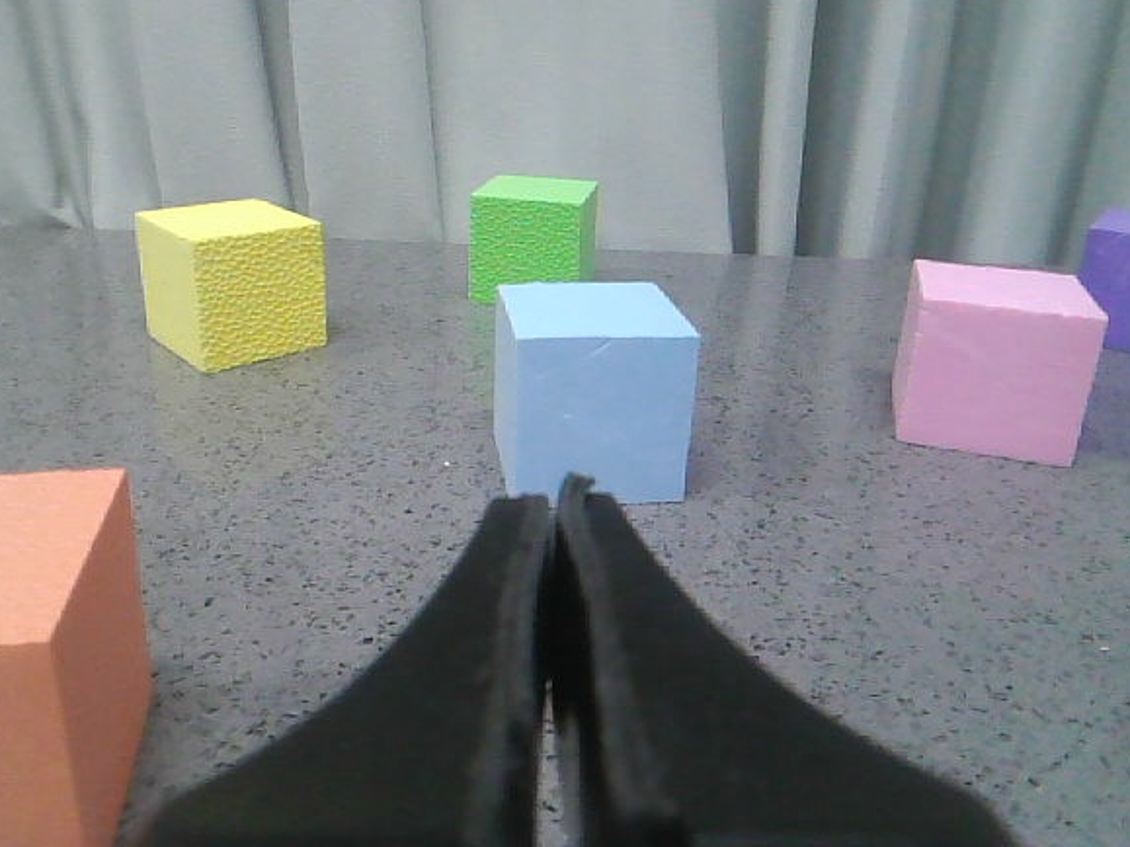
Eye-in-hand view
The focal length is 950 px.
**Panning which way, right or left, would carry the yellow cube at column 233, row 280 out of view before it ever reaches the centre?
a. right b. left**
a. right

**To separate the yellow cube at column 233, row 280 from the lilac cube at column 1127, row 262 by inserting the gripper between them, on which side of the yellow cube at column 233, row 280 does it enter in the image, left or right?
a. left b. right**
b. right

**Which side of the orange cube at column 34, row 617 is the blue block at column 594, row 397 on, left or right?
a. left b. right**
b. right

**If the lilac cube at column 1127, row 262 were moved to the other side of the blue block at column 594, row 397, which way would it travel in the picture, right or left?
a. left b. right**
a. left

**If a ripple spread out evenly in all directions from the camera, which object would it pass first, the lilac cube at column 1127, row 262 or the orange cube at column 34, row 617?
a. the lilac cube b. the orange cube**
b. the orange cube

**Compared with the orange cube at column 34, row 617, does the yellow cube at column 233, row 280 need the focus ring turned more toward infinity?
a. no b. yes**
b. yes

